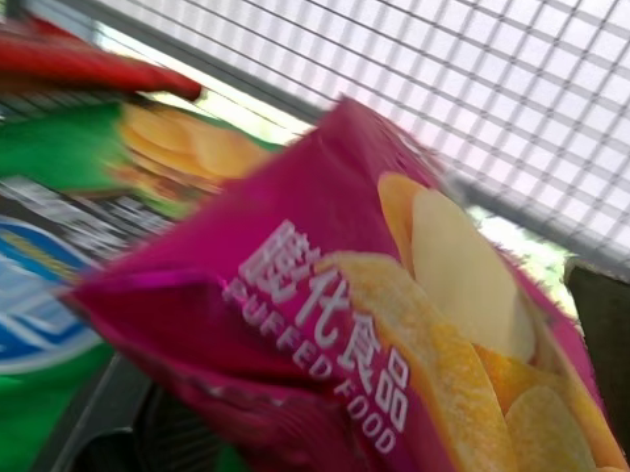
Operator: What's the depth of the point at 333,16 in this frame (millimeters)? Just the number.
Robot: 701
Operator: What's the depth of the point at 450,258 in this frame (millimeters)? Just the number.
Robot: 84
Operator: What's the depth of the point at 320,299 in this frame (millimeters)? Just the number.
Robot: 60
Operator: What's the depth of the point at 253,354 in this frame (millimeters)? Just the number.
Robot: 57
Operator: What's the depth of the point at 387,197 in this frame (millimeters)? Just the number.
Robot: 78
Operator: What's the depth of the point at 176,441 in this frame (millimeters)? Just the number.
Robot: 66
